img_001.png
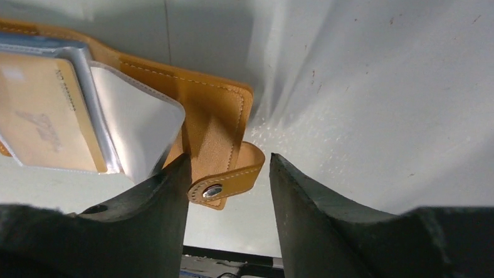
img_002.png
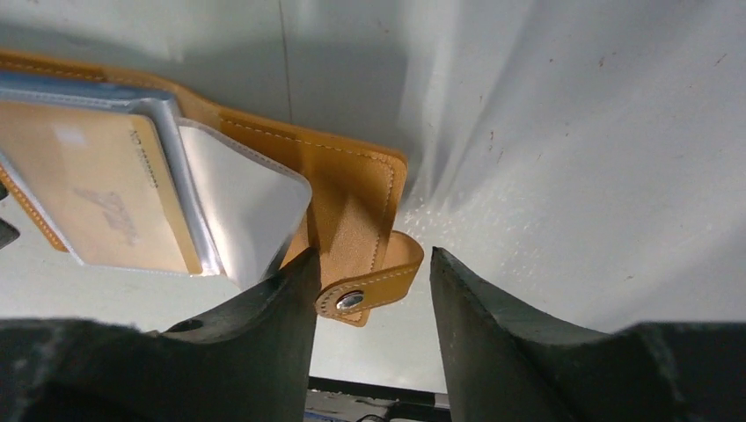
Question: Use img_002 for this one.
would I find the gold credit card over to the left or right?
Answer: Left

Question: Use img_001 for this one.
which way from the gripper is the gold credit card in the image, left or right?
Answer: Left

